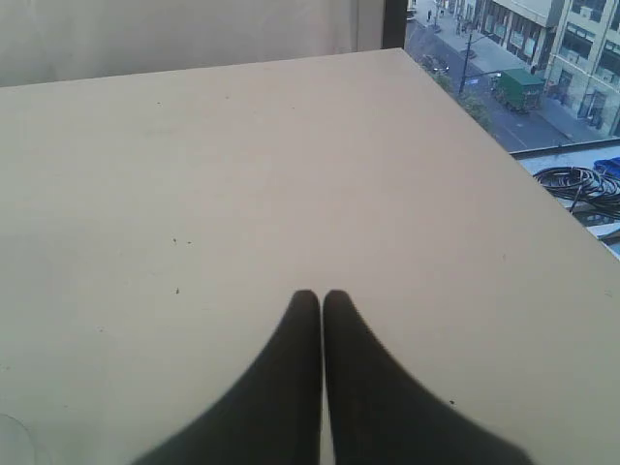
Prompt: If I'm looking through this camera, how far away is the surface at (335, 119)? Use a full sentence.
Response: From the viewpoint of this photo, the surface at (335, 119) is 59.0 cm away.

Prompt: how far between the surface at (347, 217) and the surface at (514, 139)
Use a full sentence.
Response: A string stretched from the surface at (347, 217) to the surface at (514, 139) would measure 170.7 cm.

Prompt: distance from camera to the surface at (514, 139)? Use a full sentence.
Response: The camera sees the surface at (514, 139) at a depth of 191.8 cm.

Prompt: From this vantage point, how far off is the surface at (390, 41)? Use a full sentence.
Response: The camera is separated from the surface at (390, 41) by 83.0 cm.

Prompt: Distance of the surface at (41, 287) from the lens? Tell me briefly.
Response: The camera depth at the surface at (41, 287) is 36.5 cm.

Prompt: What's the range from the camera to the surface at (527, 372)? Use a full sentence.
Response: The distance between the lens and the surface at (527, 372) is 30.5 cm.

